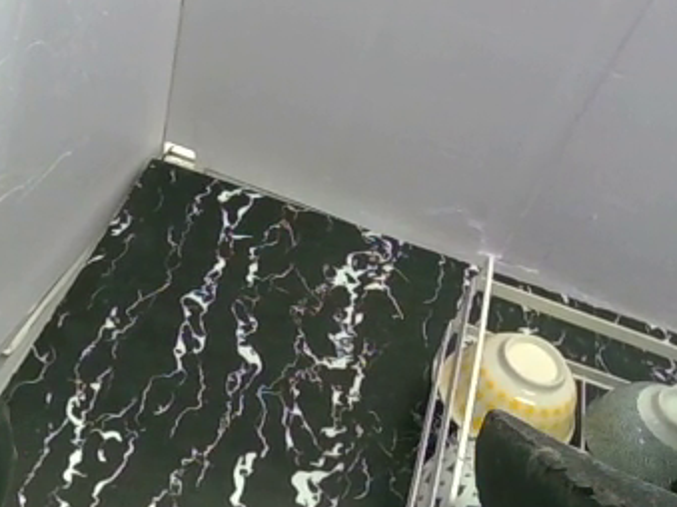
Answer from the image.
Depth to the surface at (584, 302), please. About 89.1 cm.
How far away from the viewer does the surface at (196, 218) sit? About 81.3 cm.
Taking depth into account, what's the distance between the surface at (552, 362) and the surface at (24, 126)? About 45.1 cm.
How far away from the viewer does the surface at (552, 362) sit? About 65.0 cm.
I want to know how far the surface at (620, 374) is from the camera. About 81.6 cm.
